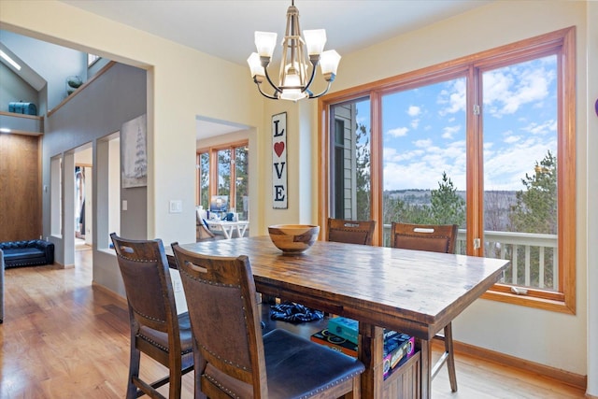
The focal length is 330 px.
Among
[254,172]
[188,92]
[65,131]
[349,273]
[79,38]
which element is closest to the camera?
[349,273]

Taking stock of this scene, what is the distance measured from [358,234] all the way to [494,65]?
1668mm

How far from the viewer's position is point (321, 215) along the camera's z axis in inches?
143

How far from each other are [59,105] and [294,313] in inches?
253

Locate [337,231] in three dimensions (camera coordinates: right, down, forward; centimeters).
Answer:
(31, 26, 268)

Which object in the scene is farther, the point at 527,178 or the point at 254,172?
the point at 254,172

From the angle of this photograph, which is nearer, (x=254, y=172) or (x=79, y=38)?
(x=79, y=38)

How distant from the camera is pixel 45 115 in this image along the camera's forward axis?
6918 mm

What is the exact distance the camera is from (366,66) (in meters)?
3.24

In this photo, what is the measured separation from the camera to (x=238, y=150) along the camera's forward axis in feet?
24.5

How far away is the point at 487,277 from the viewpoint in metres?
1.29

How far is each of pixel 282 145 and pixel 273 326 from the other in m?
2.29

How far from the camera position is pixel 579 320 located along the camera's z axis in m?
2.11

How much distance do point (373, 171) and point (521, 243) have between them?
1.38 metres

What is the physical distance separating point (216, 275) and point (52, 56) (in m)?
8.11

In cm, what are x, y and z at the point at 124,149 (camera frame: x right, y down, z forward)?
(-199, -57, 377)

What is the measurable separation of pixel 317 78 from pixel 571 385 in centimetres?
330

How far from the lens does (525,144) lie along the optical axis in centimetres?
245

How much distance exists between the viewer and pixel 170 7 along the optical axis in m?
2.55

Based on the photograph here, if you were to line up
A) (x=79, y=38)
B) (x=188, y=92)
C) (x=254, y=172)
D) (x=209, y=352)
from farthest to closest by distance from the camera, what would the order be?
(x=254, y=172) > (x=188, y=92) > (x=79, y=38) > (x=209, y=352)

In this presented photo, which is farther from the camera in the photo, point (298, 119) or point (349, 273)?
point (298, 119)

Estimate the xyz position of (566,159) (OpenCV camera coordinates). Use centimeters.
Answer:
(177, -26, 218)

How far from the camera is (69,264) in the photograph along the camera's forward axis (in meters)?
5.89
